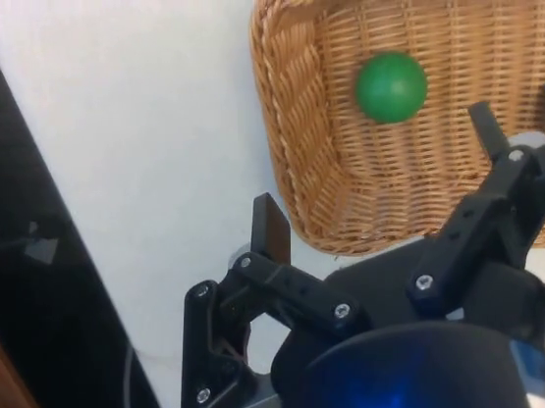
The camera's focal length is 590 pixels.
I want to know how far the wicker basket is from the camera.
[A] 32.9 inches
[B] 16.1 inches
[B]
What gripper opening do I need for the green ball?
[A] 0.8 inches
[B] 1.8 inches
[B]
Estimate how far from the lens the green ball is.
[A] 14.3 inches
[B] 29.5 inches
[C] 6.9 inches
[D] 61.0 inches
[A]
